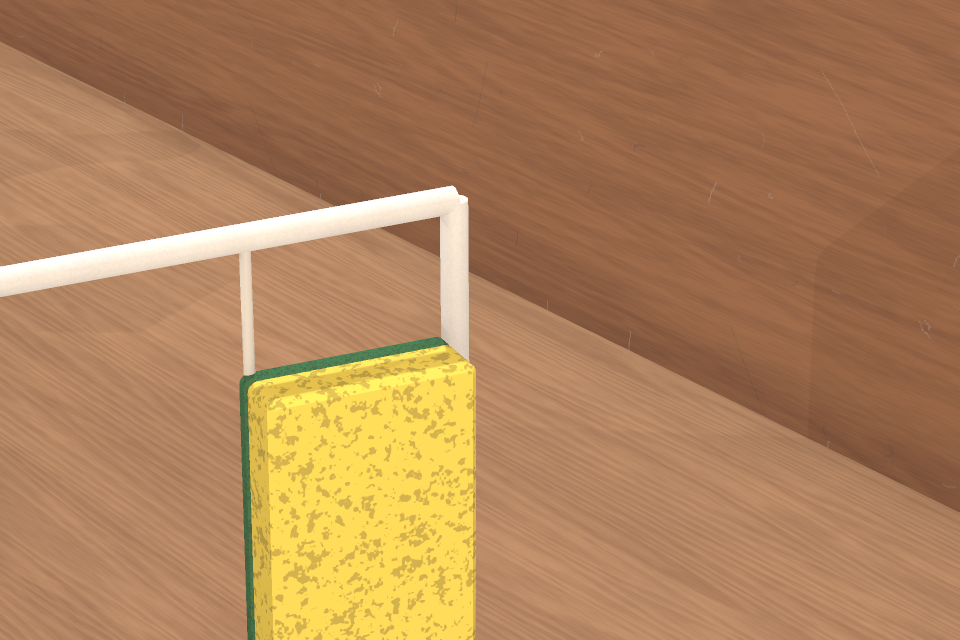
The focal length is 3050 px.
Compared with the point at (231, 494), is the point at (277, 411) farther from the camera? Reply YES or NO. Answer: NO
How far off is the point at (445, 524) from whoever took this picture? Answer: 95.8 centimeters
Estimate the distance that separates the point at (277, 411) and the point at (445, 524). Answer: 7.5 centimeters
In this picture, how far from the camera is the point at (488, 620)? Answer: 111.1 centimeters
